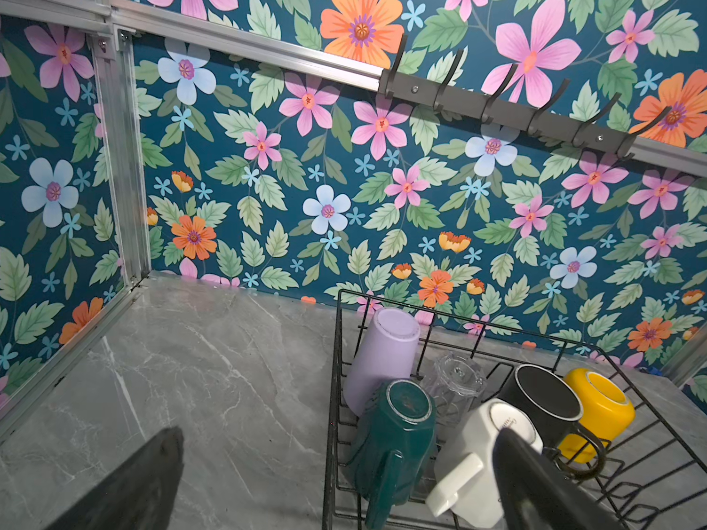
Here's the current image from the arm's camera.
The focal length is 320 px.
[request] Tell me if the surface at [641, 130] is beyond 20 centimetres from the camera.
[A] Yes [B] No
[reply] [A] Yes
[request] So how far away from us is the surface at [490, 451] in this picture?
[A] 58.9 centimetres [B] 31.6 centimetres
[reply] [B] 31.6 centimetres
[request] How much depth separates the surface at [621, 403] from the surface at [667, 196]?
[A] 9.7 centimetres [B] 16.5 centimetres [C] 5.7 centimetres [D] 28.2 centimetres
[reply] [B] 16.5 centimetres
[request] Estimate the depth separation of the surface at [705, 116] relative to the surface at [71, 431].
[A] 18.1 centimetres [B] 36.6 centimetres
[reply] [A] 18.1 centimetres
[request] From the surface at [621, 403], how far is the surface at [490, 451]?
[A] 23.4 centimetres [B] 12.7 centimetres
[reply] [A] 23.4 centimetres
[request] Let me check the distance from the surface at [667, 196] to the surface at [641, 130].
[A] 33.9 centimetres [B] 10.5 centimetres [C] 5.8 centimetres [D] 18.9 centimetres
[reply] [D] 18.9 centimetres
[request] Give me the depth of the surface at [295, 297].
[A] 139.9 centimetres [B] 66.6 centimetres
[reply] [B] 66.6 centimetres
